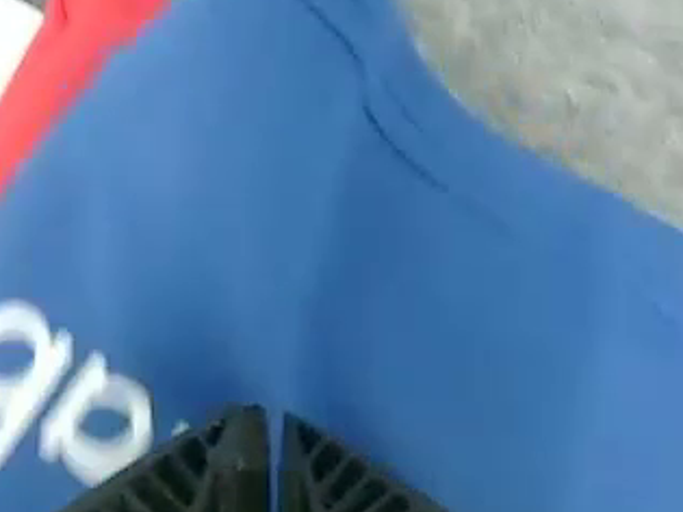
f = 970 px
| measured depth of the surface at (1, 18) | 20.9 cm. |
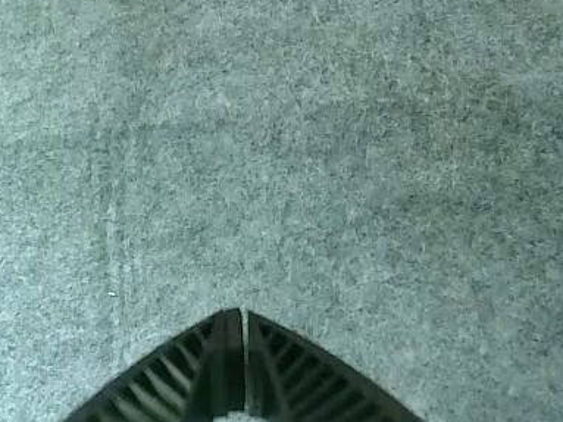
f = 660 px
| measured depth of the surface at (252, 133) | 29.3 cm. |
